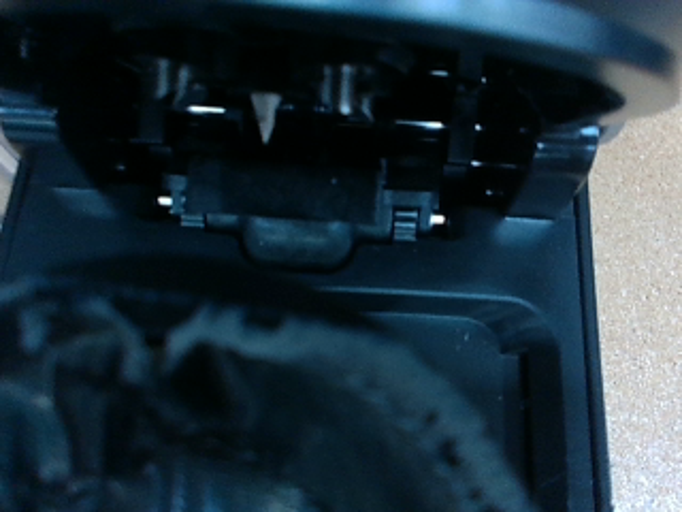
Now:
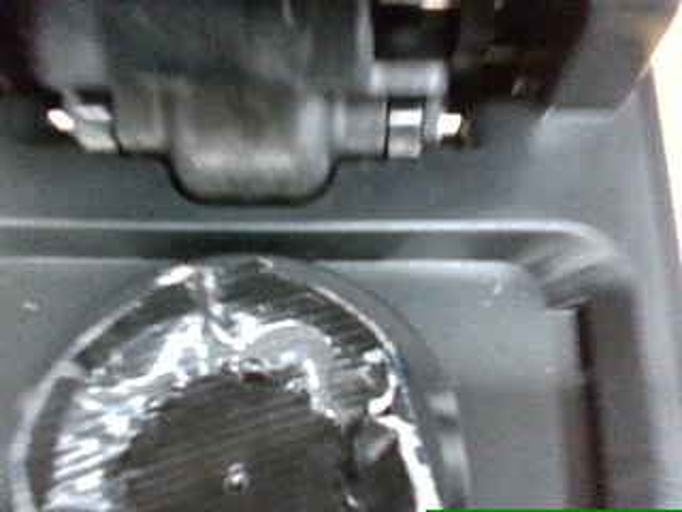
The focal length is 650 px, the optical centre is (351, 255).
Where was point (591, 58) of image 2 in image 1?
[534, 188]
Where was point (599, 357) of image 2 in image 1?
[532, 392]
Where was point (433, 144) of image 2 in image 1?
[426, 232]
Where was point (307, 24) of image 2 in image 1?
[346, 187]
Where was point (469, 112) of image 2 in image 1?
[452, 213]
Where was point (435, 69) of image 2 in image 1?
[428, 190]
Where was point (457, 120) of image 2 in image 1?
[442, 217]
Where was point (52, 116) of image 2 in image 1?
[160, 199]
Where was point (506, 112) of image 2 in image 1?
[478, 213]
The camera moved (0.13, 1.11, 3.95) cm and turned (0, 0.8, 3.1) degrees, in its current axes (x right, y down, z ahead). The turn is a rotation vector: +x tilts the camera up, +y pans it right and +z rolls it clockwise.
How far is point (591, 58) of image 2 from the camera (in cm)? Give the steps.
Same point in image 1: (534, 188)
Lens distortion: small
With the camera's turn undone = (534, 188) rotated by (0, -0.8, -3.1) degrees = (520, 179)
Disparity in y = 179 - 58 = 121 px
Pixels from centre = 179 - 255 = -76 px
Depth = (focal length · move down - pixels from centre · move ahead) / disparity = (650 · 1.11 - (-76) · 3.95) / 121 = (721.5 - (-300.2)) / 121 = 1021.7 / 121 = 8.4 cm
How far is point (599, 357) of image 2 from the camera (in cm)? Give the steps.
Same point in image 1: (532, 392)
Lens distortion: small
With the camera's turn undone = (532, 392) rotated by (0, -0.8, -3.1) degrees = (529, 382)
Disparity in x = 529 - 599 = -70 px
Pixels from centre = 529 - 351 = 178 px
Depth = (focal length · move right - pixels from centre · move ahead) / disparity = (650 · 0.13 - 178 · 3.95) / (-70) = (84.5 - 703.1) / (-70) = -618.6 / (-70) = 8.8 cm
